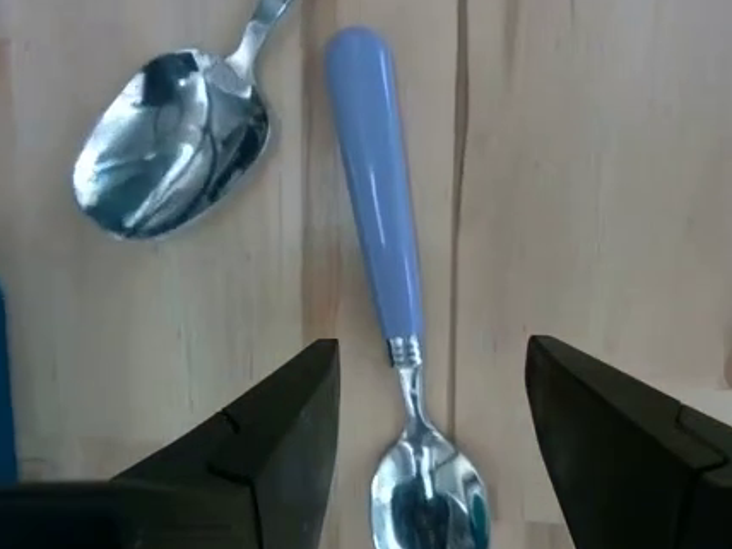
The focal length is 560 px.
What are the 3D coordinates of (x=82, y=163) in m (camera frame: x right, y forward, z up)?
(-0.074, 0.149, 0.029)

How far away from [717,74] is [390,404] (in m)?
0.131

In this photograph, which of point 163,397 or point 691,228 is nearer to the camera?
point 691,228

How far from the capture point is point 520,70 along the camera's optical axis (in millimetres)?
153

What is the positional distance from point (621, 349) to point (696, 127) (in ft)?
0.215

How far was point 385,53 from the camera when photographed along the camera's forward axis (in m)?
0.153

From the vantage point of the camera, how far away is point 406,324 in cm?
16.1

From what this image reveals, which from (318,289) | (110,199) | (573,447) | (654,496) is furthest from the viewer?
(318,289)

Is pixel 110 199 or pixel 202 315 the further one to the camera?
pixel 202 315

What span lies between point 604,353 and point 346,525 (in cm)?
9.7

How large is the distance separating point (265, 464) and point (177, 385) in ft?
0.415

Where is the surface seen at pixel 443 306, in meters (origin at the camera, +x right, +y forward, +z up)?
(0.023, 0.165, -0.010)

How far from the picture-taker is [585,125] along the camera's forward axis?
0.152m

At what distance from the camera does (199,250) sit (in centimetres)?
17.1

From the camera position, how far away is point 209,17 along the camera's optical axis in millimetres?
161

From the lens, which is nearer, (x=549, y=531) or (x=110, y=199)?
(x=110, y=199)

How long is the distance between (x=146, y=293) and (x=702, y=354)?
168 mm

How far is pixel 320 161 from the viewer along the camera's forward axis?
0.535ft

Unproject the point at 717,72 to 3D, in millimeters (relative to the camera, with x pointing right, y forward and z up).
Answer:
(96, 146, 55)

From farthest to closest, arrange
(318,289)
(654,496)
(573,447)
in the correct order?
(318,289)
(573,447)
(654,496)

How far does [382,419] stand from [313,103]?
0.317 ft

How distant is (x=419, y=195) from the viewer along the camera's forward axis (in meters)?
0.161

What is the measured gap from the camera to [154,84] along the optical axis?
0.495ft
